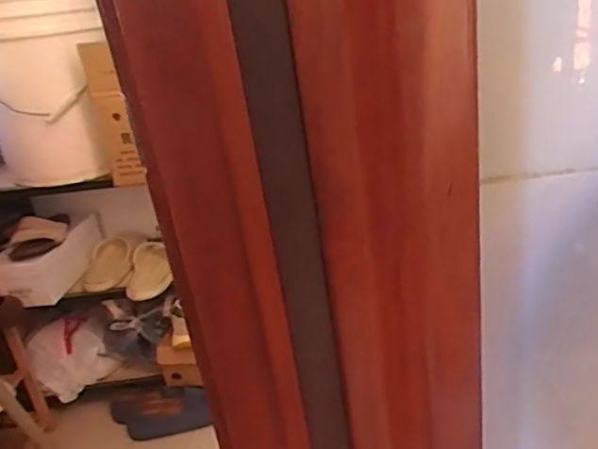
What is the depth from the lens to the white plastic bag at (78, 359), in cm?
139.8
